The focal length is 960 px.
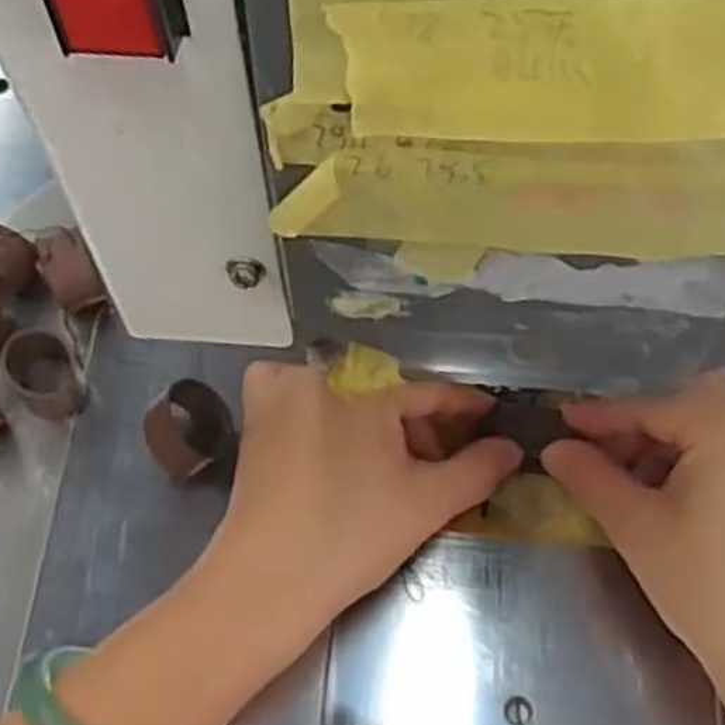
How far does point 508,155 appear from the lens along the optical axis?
0.161m

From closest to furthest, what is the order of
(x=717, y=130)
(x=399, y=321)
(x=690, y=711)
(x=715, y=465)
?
(x=717, y=130), (x=399, y=321), (x=715, y=465), (x=690, y=711)

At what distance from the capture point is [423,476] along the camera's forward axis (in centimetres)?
30.6

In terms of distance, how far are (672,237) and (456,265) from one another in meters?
0.041

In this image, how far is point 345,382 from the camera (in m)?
0.284

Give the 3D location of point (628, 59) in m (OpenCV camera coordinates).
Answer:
(0.039, -0.045, 0.143)

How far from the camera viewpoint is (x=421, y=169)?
0.549 ft

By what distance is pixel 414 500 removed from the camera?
304mm

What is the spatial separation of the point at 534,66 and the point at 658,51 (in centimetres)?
1.8

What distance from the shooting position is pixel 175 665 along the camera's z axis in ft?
0.877

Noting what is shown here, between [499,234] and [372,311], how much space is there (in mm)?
37

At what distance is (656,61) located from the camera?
142mm

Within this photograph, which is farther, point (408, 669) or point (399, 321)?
point (408, 669)

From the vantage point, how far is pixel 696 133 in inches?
5.98

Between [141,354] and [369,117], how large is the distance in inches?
9.12

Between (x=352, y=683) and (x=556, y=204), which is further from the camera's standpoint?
(x=352, y=683)

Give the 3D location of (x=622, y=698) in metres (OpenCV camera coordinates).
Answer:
(0.087, 0.112, 0.315)

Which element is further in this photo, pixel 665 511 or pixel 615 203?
pixel 665 511

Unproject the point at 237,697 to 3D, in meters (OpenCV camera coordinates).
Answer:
(-0.037, 0.099, 0.279)

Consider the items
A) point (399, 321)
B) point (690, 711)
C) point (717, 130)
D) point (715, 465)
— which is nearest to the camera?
point (717, 130)

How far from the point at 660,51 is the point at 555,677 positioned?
0.771ft

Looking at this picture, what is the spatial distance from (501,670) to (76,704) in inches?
5.51

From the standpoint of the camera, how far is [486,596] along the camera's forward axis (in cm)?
33.2
